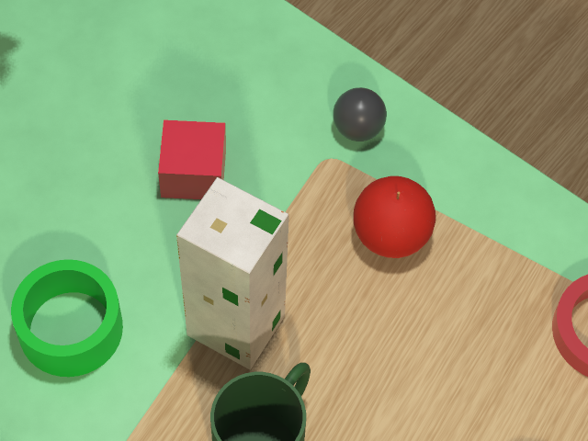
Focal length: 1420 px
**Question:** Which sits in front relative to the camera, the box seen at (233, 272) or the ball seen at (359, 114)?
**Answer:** box

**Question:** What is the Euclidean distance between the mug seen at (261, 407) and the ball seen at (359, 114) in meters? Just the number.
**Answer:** 0.31

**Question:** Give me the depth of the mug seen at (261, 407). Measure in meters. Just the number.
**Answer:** 1.28

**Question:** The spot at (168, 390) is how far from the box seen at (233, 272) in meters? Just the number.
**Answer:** 0.20

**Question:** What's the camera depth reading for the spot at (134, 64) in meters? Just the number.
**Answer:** 1.49

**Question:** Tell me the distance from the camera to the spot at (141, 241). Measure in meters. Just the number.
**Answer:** 1.39

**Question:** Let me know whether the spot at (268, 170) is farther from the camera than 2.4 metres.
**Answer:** no

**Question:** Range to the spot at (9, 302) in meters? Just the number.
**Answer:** 1.35

